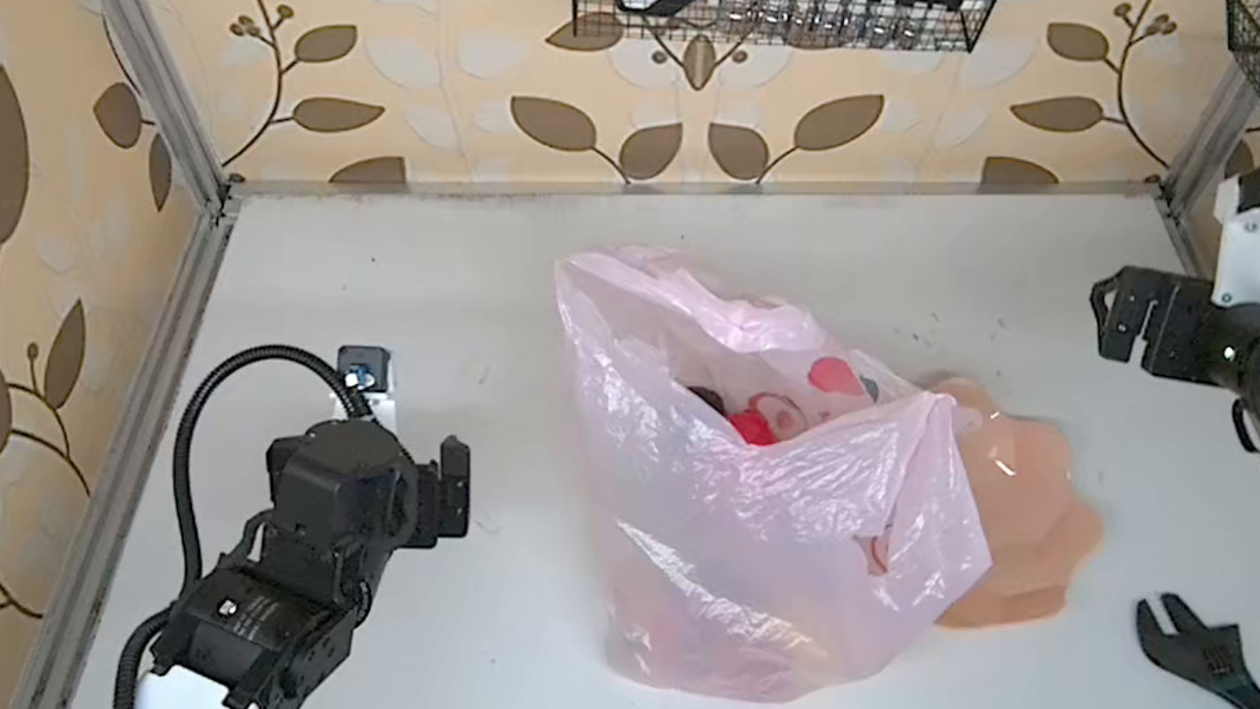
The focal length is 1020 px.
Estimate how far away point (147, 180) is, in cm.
115.6
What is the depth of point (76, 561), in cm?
99.0
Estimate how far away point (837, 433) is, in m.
0.723
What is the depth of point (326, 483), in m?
0.561
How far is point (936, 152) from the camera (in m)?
1.222
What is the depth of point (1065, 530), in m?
0.915
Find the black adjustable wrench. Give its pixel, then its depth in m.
(1186, 650), 0.872 m
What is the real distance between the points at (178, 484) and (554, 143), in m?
0.677
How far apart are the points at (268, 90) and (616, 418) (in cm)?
66.0
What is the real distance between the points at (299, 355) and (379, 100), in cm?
56.3
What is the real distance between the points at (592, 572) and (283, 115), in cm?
66.7
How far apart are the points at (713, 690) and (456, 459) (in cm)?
28.0
